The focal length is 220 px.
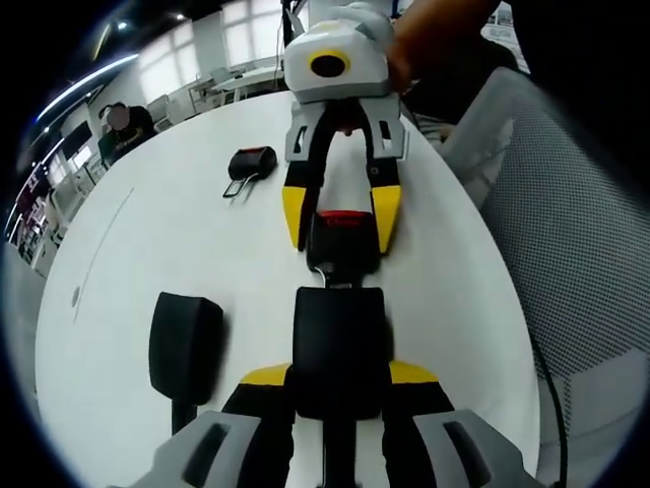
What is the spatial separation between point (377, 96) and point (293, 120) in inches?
2.95

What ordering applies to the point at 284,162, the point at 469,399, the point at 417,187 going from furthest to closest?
the point at 284,162, the point at 417,187, the point at 469,399

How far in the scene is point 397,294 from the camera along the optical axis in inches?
5.82

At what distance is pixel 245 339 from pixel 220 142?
1.181 ft

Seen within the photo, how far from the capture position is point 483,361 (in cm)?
11.5

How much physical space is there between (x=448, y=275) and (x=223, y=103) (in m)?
2.60

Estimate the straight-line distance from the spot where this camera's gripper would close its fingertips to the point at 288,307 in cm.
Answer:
5.4

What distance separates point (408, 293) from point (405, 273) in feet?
0.05

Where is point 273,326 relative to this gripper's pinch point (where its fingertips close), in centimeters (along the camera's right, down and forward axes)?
(-4.6, -1.4, 2.2)

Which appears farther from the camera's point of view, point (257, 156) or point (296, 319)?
point (257, 156)

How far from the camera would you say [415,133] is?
294 mm

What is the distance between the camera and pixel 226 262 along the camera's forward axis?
6.56 inches

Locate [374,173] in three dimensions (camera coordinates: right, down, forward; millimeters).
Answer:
(27, -62, 143)

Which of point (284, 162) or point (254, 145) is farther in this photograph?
point (254, 145)

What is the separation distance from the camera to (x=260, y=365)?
123 mm

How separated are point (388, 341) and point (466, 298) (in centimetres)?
7.1

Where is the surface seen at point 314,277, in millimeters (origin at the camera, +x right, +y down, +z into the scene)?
(-16, 12, 157)

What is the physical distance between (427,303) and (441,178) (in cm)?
16.4

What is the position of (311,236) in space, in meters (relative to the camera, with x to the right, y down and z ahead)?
(-0.017, -0.017, 0.147)

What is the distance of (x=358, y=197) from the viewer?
0.666ft

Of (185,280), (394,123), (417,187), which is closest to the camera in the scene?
(394,123)

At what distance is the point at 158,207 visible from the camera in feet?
0.73

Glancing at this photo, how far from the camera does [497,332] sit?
12.5 centimetres

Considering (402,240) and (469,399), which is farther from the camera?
(402,240)

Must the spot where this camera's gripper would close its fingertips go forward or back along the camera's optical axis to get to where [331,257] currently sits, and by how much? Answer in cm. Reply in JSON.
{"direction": "forward", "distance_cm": 2.7}

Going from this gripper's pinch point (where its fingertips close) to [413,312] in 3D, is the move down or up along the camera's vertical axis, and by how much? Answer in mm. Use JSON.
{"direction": "up", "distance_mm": 23}

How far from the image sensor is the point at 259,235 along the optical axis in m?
0.18
